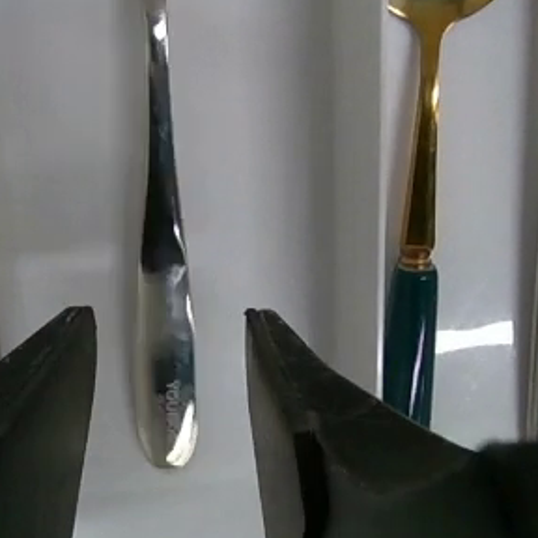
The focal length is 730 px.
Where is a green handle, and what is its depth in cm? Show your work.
Pixel: (410, 325)
Edge pixels: (383, 344), (434, 347)
Size in pixels = sqrt((434 - 383)^2 + (347 - 344)^2) = 51 px
Real size: about 1.3 cm
Distance from the camera = focal length * real size / size in pixels = 730 * 1.3 / 51 = 18.6 cm
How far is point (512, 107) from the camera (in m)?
0.17
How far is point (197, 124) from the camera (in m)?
0.17
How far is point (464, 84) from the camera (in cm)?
17.0
